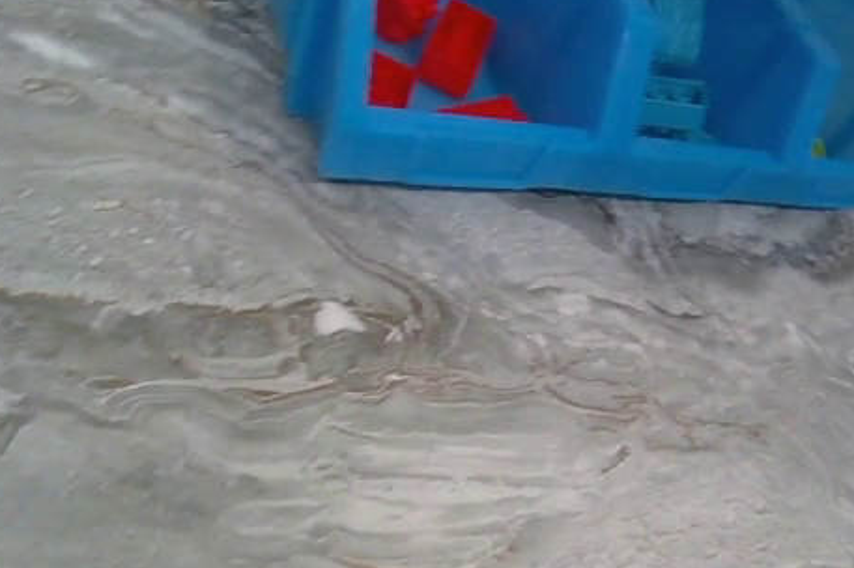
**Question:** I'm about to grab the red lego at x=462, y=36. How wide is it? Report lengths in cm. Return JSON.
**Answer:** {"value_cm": 3.2}

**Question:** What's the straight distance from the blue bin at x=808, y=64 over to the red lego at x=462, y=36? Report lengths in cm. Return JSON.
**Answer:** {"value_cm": 21.2}

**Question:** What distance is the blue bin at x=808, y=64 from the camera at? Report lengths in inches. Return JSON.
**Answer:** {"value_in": 17.6}

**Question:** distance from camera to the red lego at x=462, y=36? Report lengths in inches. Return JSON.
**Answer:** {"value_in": 17.2}

